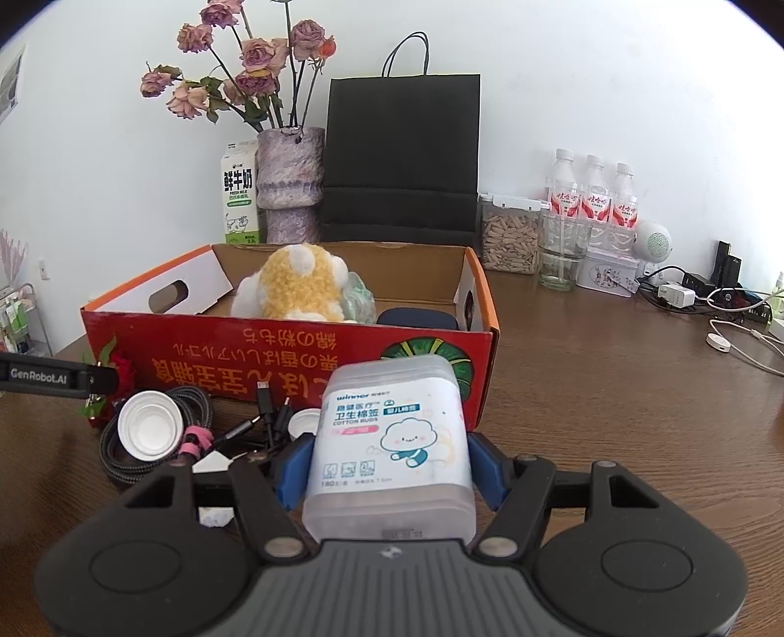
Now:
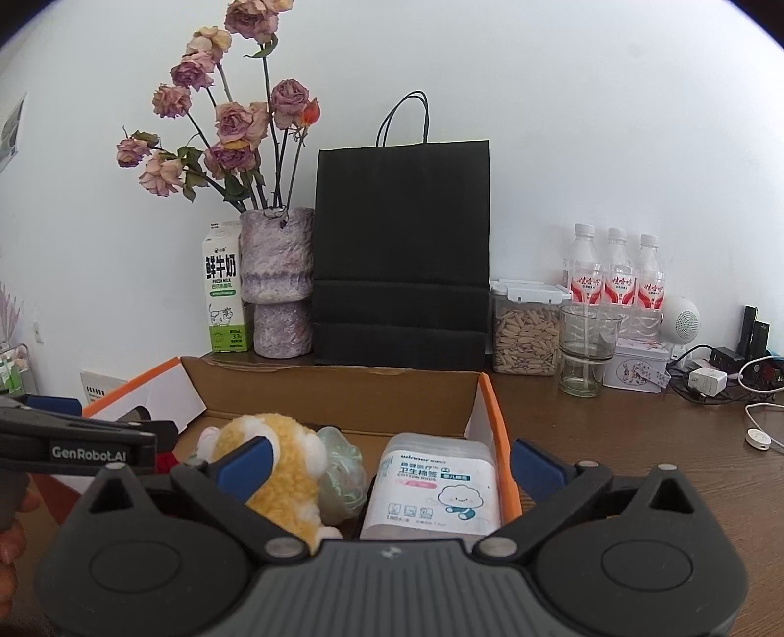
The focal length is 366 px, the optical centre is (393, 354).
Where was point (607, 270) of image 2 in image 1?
[585, 190]
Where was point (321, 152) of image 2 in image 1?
[333, 81]
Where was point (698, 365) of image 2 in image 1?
[669, 283]
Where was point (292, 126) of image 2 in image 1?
[309, 58]
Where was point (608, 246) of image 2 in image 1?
[586, 171]
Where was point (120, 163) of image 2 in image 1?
[144, 93]
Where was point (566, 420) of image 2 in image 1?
[541, 302]
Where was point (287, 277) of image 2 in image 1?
[301, 185]
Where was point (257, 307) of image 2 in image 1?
[271, 213]
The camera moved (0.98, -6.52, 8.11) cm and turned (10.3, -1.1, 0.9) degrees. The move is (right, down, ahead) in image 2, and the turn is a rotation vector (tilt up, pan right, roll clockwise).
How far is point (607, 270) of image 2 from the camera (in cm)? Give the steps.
Match in image 1: (585, 190)
Lens distortion: too large to triangulate
Estimated depth ≈ 49.4 cm
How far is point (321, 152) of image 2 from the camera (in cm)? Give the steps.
Match in image 1: (333, 81)
Lens distortion: too large to triangulate
Estimated depth ≈ 48.0 cm
